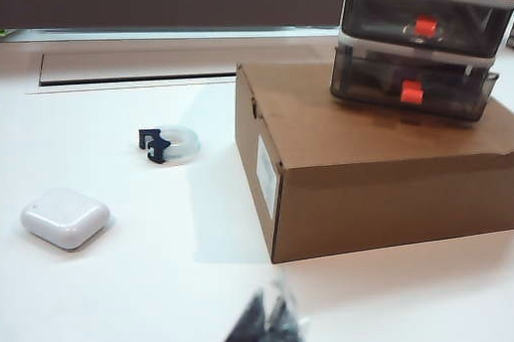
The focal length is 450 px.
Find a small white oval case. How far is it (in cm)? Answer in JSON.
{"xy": [63, 217], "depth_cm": 33.0}
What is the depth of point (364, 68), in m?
0.38
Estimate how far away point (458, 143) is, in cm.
35.8
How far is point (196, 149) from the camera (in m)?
0.45
